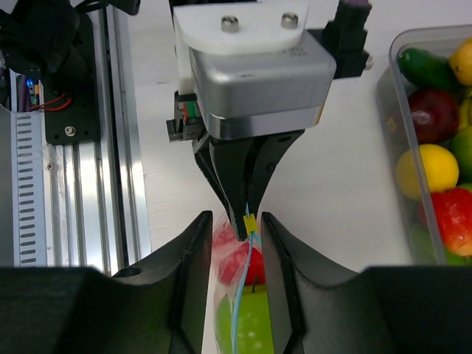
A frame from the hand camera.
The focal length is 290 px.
**Question:** Is the red fruit at (453, 203) beyond where the jaws end up after a 200 millimetres advance along their pointing direction?
**Answer:** no

**Question:** Before grasping the green apple at (254, 331), does the gripper need to go left?
**Answer:** no

**Question:** Left or right of the claw is the red fruit at (453, 203)?
**Answer:** right

